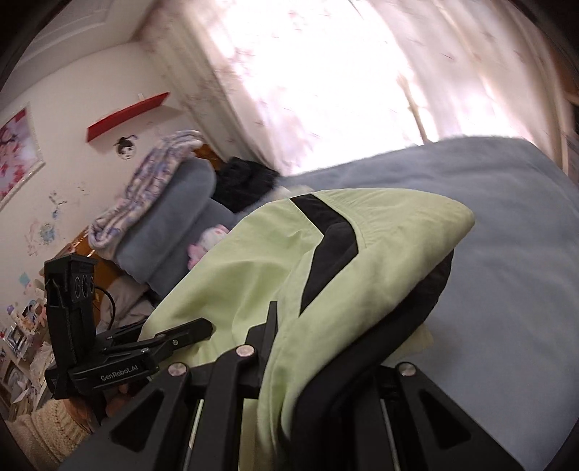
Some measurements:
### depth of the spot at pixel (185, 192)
82.6 cm

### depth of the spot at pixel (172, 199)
78.6 cm

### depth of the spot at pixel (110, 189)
101.6 cm

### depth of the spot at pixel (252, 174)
132.9 cm

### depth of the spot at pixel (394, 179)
70.0 cm

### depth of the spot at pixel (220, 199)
123.8 cm

